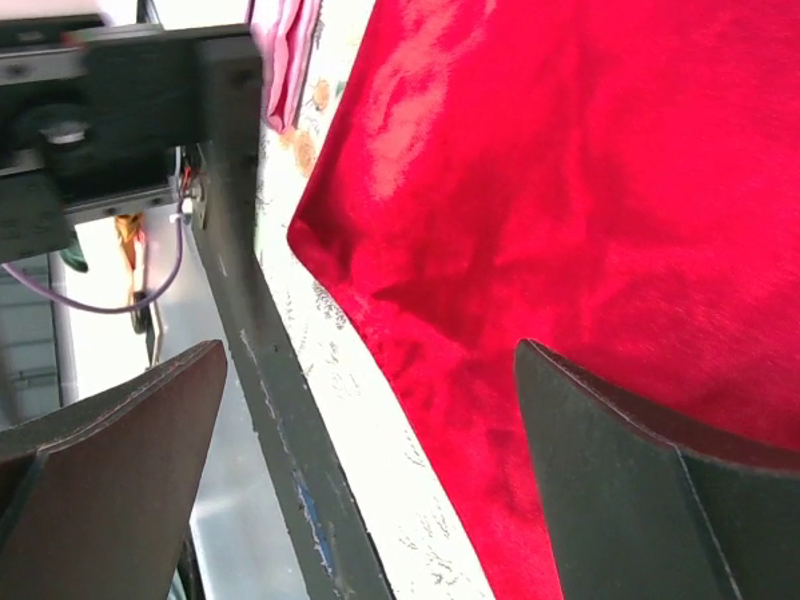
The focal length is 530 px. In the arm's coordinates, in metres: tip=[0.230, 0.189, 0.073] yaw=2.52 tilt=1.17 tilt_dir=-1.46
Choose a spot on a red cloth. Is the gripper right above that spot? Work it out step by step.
Red cloth: pixel (561, 155)
Going straight down, the gripper lands at: (518, 329)
Offset right in the image ≈ 0.017 m
Offset up in the image ≈ 0.057 m
Image right, in the arm's axes = (cos(yaw), sin(yaw)) = (cos(2.52), sin(2.52)) = (-0.813, 0.582)
Image up, in the arm's axes = (-sin(yaw), cos(yaw)) = (-0.582, -0.813)
Move = offset right × image right + offset up × image up = 0.017 × (-0.813, 0.582) + 0.057 × (-0.582, -0.813) = (-0.047, -0.036) m
Target = tip + move = (0.230, 0.189) + (-0.047, -0.036) = (0.183, 0.153) m
Length of the move = √((-0.047)² + (-0.036)²) = 0.059 m
Lined up (within 0.02 m)? 0.059 ≥ 0.02, so no
